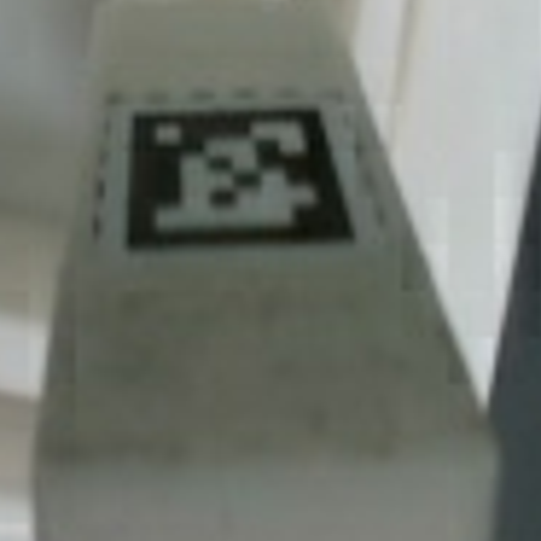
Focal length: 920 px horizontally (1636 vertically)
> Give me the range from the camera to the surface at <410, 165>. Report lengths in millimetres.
138 mm.
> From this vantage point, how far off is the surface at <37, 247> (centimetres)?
15 cm.
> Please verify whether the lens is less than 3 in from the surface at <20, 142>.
No.
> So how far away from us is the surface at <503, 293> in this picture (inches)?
6 in.
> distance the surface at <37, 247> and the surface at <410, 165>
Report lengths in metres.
0.06 m.
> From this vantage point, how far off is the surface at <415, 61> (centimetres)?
13 cm.
